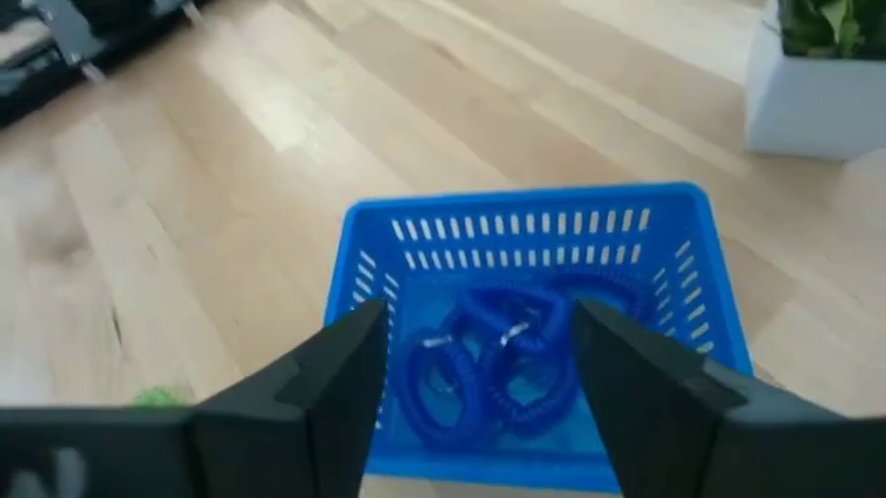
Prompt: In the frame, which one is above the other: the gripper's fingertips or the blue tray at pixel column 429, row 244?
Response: the blue tray at pixel column 429, row 244

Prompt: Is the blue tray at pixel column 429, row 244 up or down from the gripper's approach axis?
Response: down

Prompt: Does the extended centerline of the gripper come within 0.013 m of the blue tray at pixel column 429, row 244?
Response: no

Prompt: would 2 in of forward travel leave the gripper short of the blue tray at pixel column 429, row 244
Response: yes

